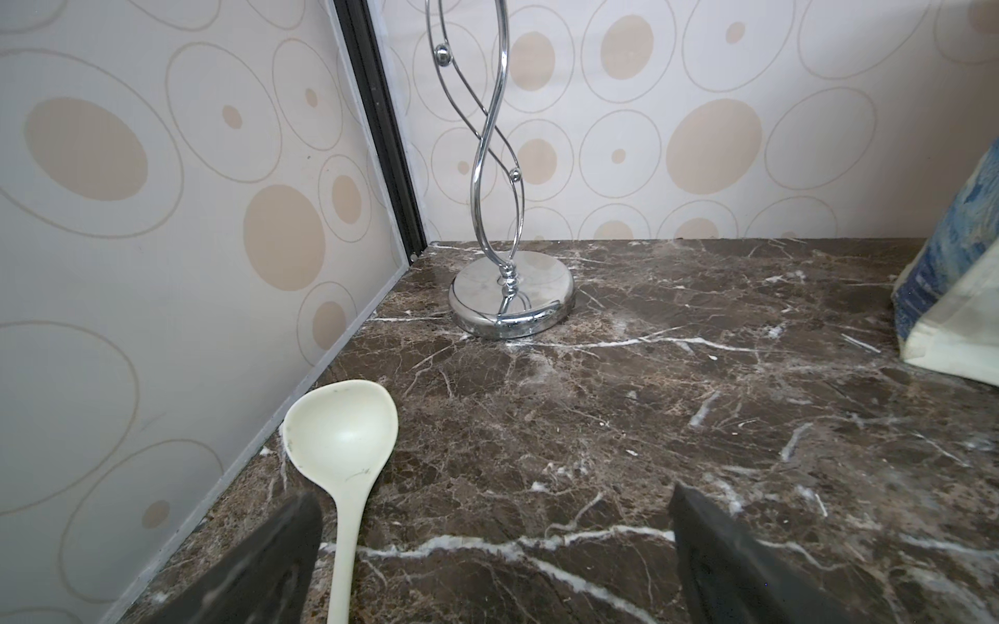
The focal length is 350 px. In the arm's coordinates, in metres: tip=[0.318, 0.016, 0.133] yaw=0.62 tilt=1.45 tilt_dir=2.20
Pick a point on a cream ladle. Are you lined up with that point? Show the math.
Cream ladle: pixel (341, 432)
Spot straight below the gripper: below the image
Gap right in the image ~ -0.121 m
Gap up in the image ~ 0.110 m
Image right, in the arm's axes = (cos(yaw), sin(yaw)) = (cos(0.62), sin(0.62)) = (0.814, 0.581)
Image up, in the arm's axes = (-sin(yaw), cos(yaw)) = (-0.581, 0.814)
Move = gap right * image right + gap up * image up = -0.121 * (0.814, 0.581) + 0.110 * (-0.581, 0.814) = (-0.162, 0.019) m
Goal = tip + move = (0.318, 0.016) + (-0.162, 0.019) = (0.156, 0.035) m
Length of the move = sqrt((-0.162)**2 + 0.019**2) = 0.163 m
Lined up (within 0.02 m)? 0.163 >= 0.02, so no
